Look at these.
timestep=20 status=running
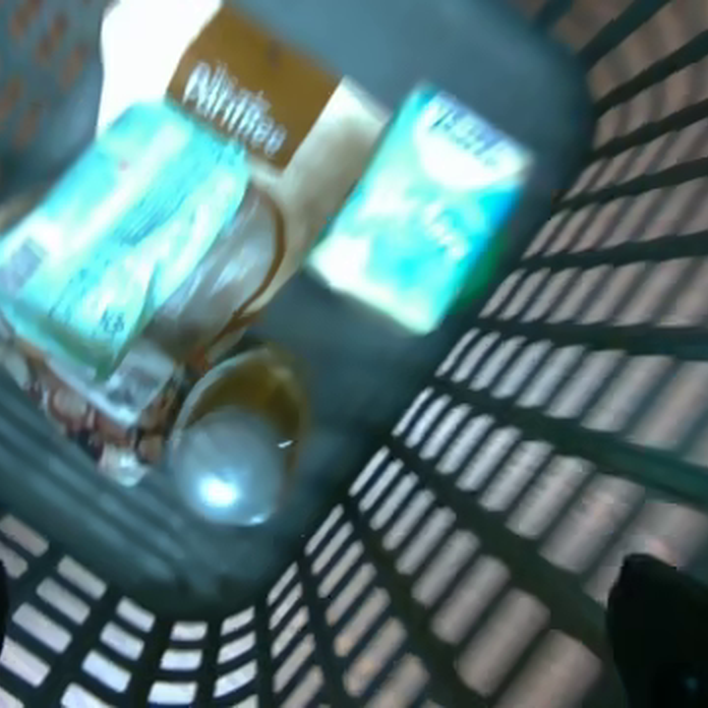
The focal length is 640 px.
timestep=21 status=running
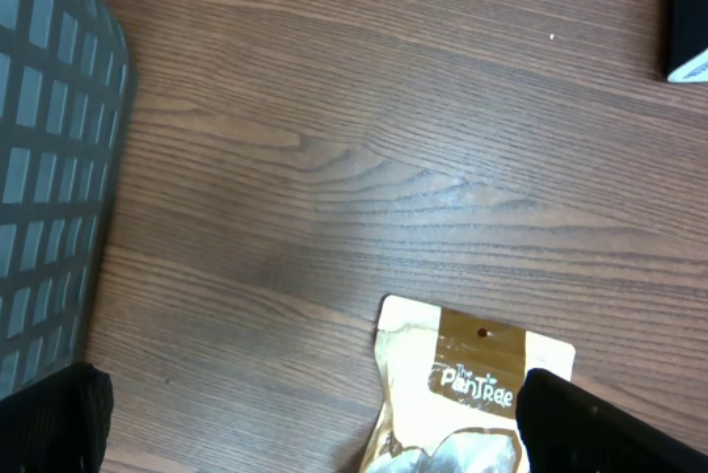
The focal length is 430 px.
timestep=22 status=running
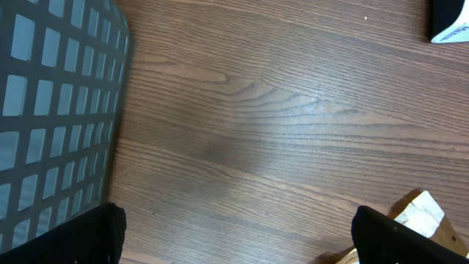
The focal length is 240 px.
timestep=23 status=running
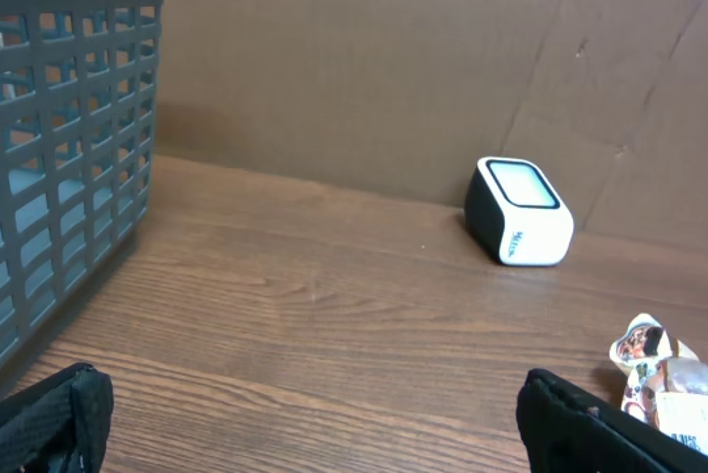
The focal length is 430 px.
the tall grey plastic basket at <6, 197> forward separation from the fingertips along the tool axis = 12.3 cm
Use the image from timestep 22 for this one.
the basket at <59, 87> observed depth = 19.1 cm
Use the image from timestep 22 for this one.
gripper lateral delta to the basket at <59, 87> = Left: 14.2 cm
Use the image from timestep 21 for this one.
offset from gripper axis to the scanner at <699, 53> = Right: 25.5 cm, up: 5.9 cm
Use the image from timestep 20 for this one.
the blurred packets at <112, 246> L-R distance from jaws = Left: 7.9 cm
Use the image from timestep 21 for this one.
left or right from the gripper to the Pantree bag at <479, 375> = Right
